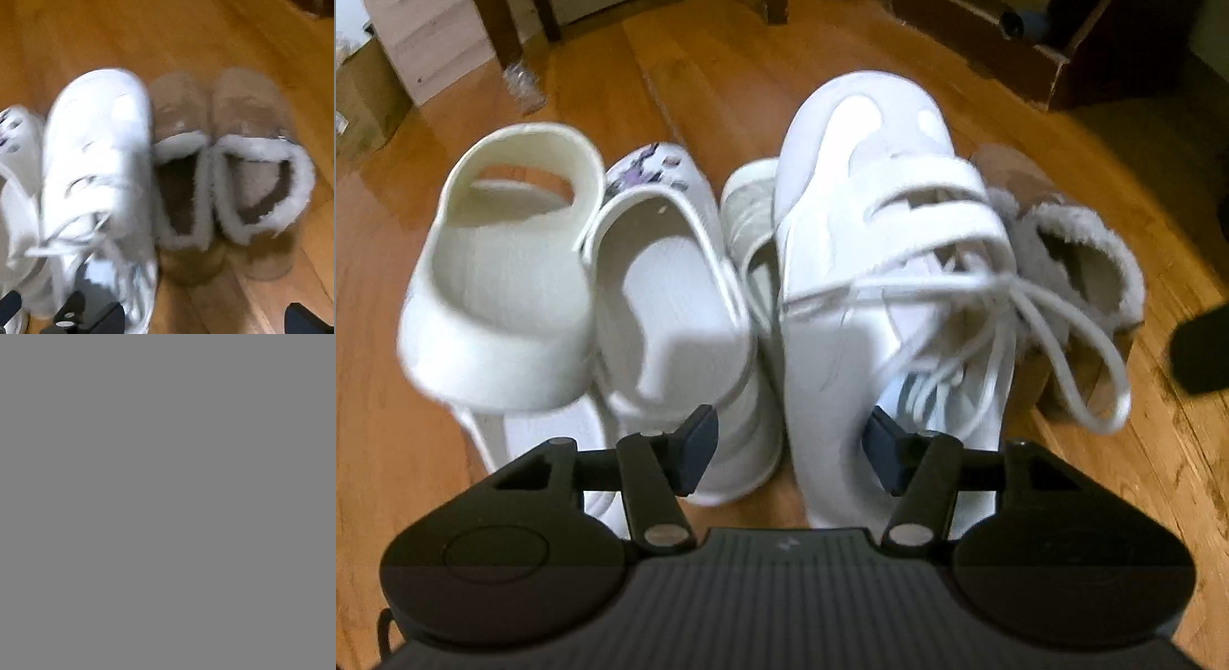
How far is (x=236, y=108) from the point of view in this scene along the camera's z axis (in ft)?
1.093

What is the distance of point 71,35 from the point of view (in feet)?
1.743

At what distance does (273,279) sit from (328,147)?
0.175 meters

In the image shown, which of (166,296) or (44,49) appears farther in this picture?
(44,49)

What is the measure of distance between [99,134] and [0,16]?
578 mm

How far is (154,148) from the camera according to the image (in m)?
0.304

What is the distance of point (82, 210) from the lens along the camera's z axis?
238mm

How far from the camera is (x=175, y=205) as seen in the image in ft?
0.955

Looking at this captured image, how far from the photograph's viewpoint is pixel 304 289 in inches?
12.18

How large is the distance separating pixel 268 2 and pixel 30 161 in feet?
1.427

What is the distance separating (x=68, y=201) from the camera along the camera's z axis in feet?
0.809

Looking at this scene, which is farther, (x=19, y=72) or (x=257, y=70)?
(x=19, y=72)

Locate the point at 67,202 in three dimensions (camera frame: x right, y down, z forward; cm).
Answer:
(-7.7, 2.5, 24.7)

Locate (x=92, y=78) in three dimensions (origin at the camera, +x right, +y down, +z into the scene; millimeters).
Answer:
(-69, -83, 293)

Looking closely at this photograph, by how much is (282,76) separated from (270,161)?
0.611 ft

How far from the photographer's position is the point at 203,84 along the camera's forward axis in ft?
1.424

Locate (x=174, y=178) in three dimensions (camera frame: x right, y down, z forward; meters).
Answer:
(0.007, 0.011, 0.308)

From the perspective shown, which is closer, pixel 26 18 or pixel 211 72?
pixel 211 72

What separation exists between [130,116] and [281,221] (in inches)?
6.04

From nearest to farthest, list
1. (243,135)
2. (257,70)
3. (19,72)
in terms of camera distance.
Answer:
(243,135) → (257,70) → (19,72)

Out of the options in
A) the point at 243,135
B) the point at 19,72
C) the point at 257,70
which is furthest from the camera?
the point at 19,72

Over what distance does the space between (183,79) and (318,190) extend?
0.204m

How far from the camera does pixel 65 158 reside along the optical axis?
0.872ft
